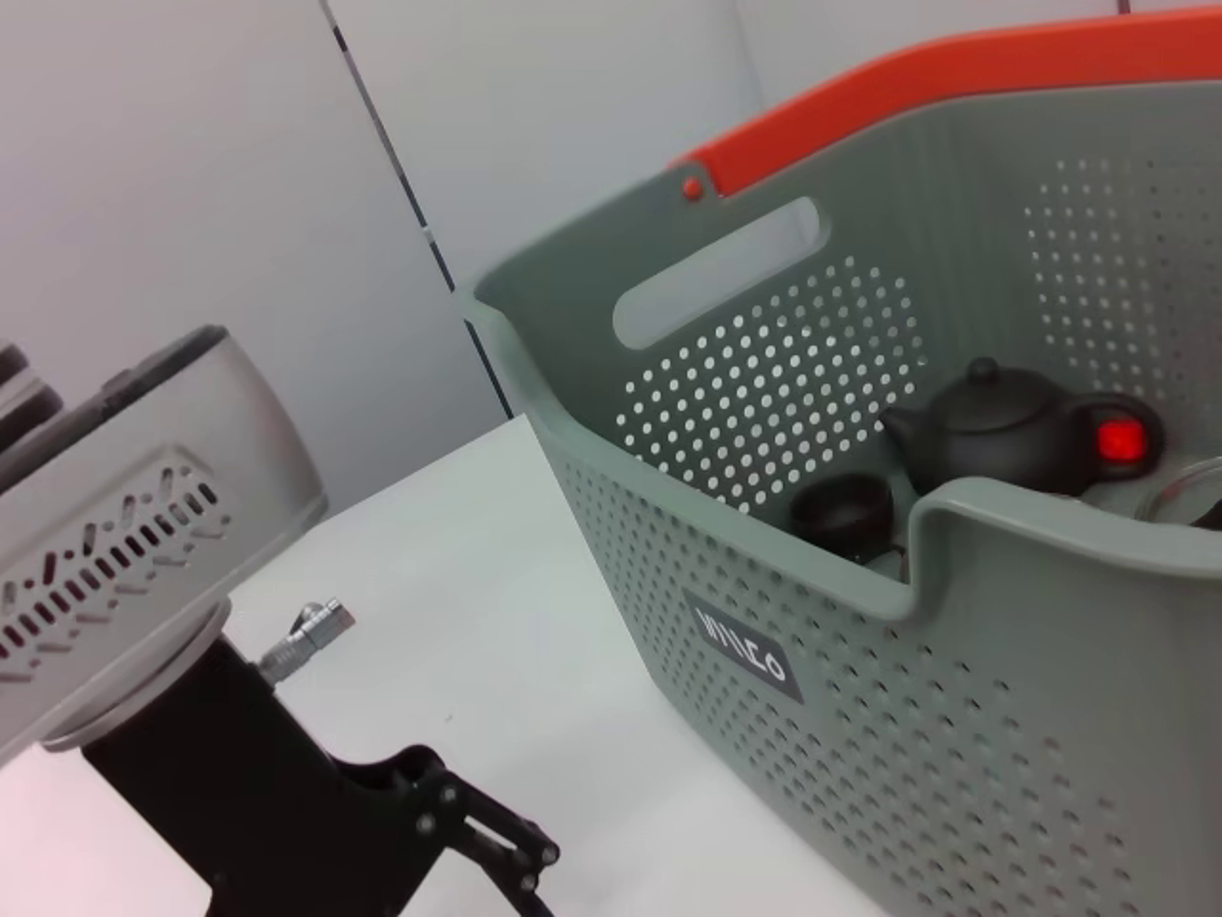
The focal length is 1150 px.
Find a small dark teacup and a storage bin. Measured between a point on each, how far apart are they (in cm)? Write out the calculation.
Small dark teacup: pixel (841, 512), depth: about 52.7 cm
Storage bin: pixel (802, 633), depth: about 29.2 cm
Offset in the image plane: about 5.8 cm
Depth offset = 52.7 - 29.2 = 23.5 cm
Total distance = sqrt(offset in the image plane^2 + depth offset^2) = sqrt(5.8^2 + 23.5^2) = 24.2 cm
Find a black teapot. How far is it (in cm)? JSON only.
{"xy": [984, 430], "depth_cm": 49.3}
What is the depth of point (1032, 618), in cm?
20.7
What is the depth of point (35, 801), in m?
0.61
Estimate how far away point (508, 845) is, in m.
0.37
